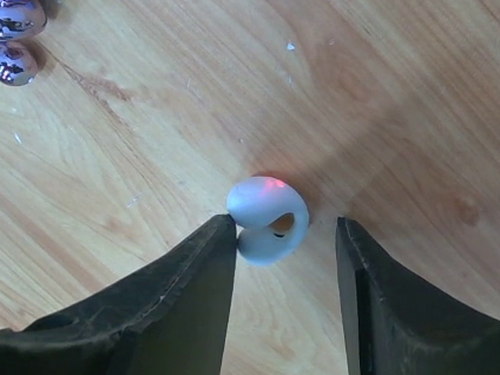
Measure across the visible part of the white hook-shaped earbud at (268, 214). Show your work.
True size ≈ 2.5 cm
Edges: (259, 177), (280, 258)
Size in the image = √((280 − 259)² + (258 − 177)²) = 84 px
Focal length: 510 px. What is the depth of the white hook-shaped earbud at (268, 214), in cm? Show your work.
Depth = focal length × true size ÷ size in the image = 510 × 2.5 ÷ 84 = 15.2 cm
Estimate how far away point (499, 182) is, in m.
0.130
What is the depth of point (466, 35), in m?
0.115
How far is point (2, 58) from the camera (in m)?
0.145
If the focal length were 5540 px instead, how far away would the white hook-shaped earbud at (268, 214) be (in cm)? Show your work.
Depth = focal length × true size ÷ size in the image = 5540 × 2.5 ÷ 84 = 164.9 cm
